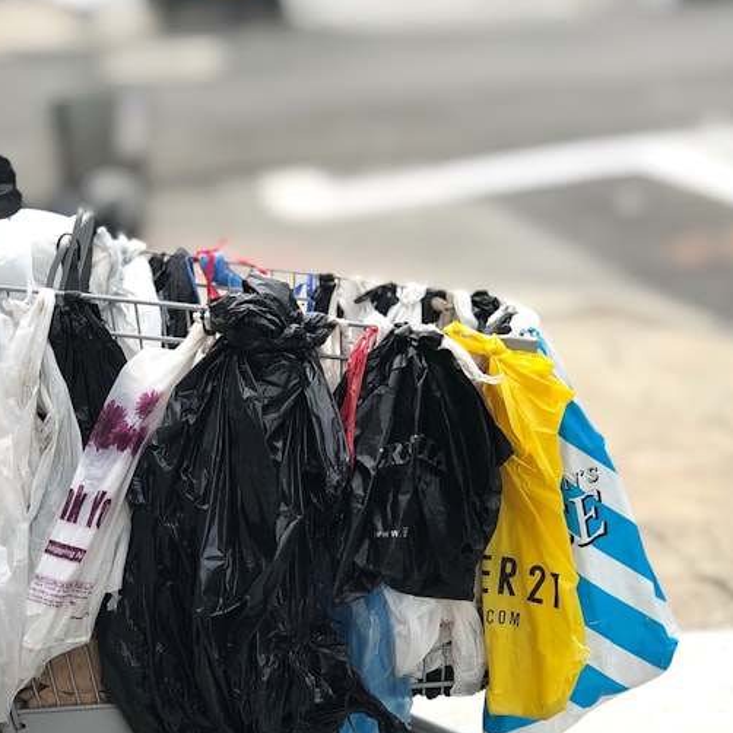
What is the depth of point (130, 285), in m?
3.521
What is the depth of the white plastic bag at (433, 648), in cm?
333.0
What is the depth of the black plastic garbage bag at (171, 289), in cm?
366.4
